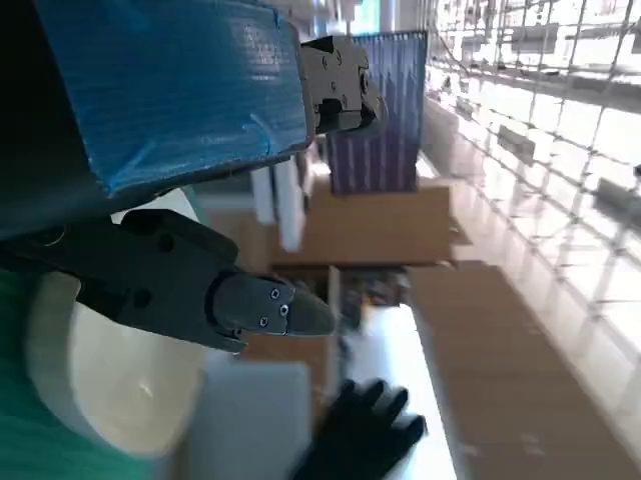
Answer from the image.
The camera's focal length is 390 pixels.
Looking at this photo, what's the depth of the spot at pixel column 413, row 176? -> 1.41 metres
Looking at this photo, what's the depth of the spot at pixel column 393, row 154? -> 1.39 metres
Tell me the distance from the viewpoint to the spot at pixel column 353, row 173. -> 1.43 metres
What's the z-distance of the spot at pixel column 418, row 90 from the camera? -> 1.30 metres
Is the spot at pixel column 389, row 77 less than 3 metres from the camera? -> yes
Please determine how far apart the spot at pixel column 393, row 154 and the spot at pixel column 418, row 90 are. -> 0.22 metres
How far from the camera would you say the spot at pixel column 374, row 48 is? -> 1.26 metres
